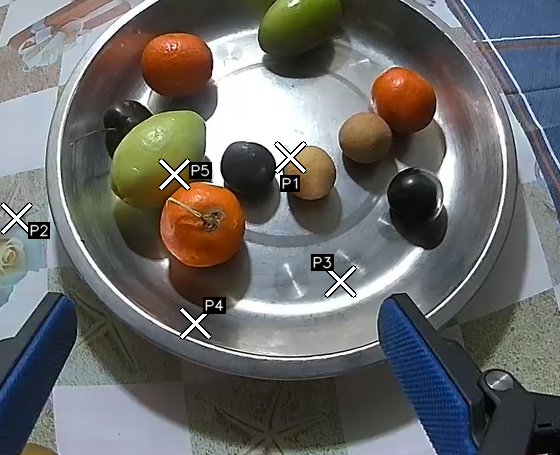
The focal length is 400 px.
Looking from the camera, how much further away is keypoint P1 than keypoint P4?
~2.5 cm
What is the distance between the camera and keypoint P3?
~18.8 cm
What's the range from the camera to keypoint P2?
~19.3 cm
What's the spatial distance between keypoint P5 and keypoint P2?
~10.6 cm
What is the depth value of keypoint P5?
~17.5 cm
